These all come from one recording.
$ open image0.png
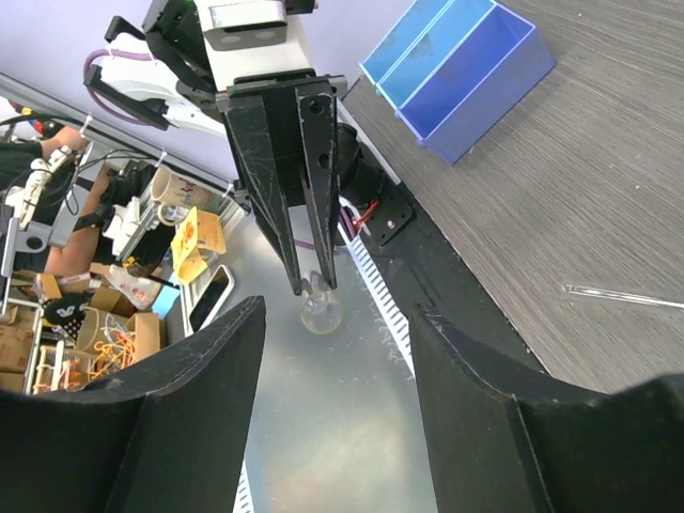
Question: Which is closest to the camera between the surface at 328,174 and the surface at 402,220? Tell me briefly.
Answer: Going with the surface at 328,174.

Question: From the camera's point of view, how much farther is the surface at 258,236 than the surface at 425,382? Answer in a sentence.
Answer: The surface at 258,236 is farther by 0.718 m.

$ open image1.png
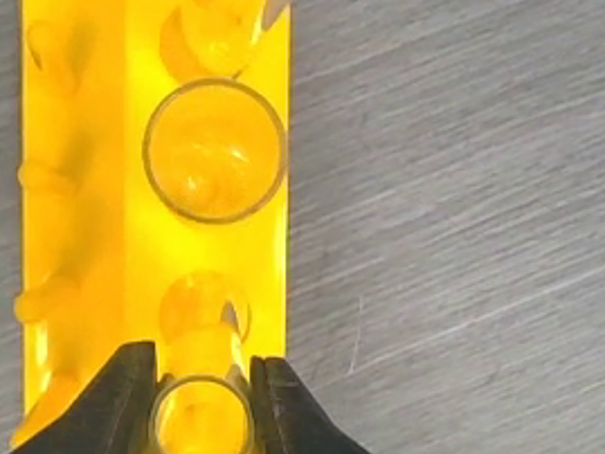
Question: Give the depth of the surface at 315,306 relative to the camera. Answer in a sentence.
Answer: It's 0.301 m away.

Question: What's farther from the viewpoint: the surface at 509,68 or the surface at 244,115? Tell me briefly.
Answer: The surface at 509,68.

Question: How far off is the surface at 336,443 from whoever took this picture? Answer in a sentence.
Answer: The depth is 0.101 m.

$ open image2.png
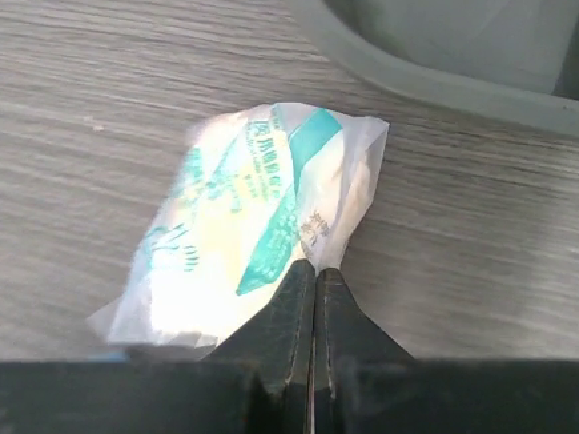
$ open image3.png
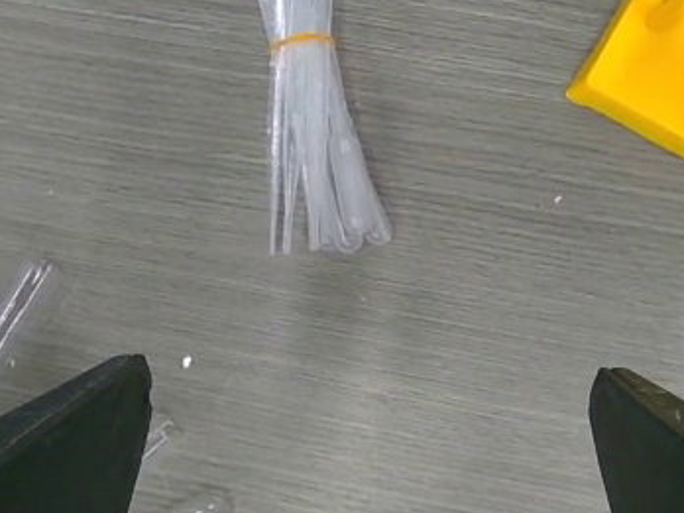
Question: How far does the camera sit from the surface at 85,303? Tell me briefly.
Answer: Depth: 0.344 m.

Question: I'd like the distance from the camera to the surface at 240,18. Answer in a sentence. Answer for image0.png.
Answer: The camera is 0.200 m from the surface at 240,18.

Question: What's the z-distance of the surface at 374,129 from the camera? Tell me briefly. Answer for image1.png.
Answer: About 0.303 m.

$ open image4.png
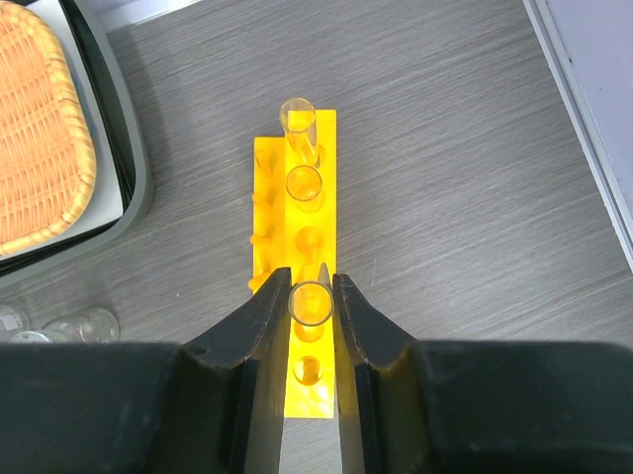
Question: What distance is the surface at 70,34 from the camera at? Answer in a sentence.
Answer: It's roughly 0.327 m from the lens.

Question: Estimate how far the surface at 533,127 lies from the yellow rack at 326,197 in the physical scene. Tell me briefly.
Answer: Approximately 0.240 m.

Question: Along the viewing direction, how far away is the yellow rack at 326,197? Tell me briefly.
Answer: 0.285 m, roughly.

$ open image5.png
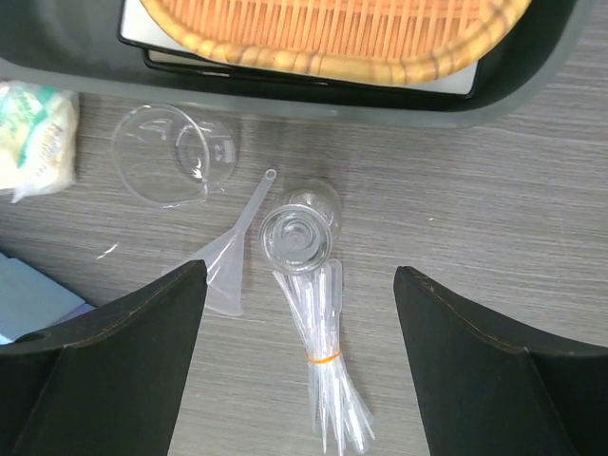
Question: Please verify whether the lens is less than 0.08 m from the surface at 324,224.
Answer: Nope

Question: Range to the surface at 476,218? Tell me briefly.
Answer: Looks like 0.265 m.

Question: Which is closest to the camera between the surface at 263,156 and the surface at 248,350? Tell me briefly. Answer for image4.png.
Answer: The surface at 248,350.

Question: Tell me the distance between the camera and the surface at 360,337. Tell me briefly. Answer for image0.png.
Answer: Looks like 0.570 m.

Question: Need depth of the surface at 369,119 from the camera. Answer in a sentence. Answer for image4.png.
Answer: That's 0.380 m.

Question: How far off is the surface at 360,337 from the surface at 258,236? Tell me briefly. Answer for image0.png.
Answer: approx 0.360 m

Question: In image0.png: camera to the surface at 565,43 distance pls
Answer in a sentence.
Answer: It's about 0.485 m away.

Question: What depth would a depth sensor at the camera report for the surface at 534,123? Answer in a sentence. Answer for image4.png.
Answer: That's 0.380 m.

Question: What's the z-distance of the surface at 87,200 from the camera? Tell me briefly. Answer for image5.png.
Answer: Estimated at 0.294 m.

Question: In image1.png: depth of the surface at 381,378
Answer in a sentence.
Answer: I'd say 0.305 m.

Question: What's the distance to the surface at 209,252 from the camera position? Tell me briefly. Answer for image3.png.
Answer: About 0.336 m from the camera.

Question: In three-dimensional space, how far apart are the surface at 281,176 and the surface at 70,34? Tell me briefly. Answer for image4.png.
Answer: About 0.215 m.

